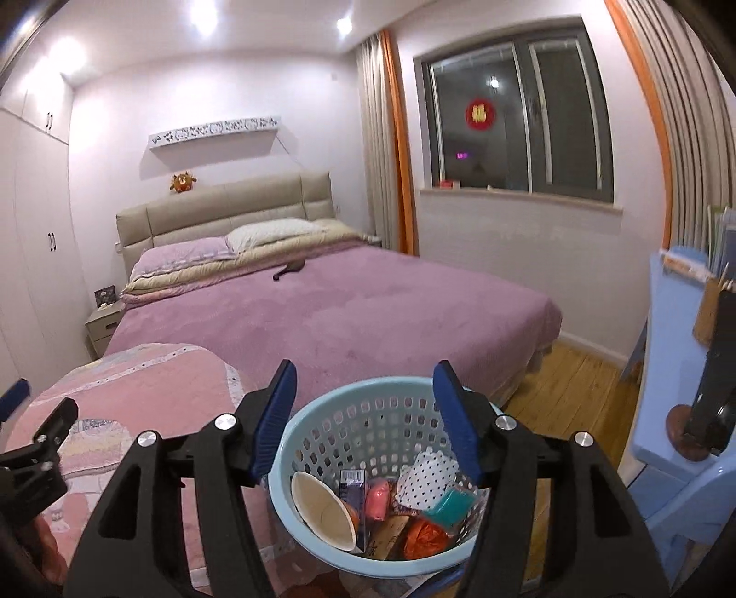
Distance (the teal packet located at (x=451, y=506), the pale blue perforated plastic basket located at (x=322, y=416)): 20.1 cm.
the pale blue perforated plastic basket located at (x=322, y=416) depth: 33.9 cm.
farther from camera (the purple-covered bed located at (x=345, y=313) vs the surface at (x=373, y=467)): The purple-covered bed located at (x=345, y=313).
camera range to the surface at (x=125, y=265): 157.9 cm.
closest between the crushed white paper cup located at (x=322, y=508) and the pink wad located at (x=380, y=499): The crushed white paper cup.
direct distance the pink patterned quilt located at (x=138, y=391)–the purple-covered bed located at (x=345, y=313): 74.3 cm.
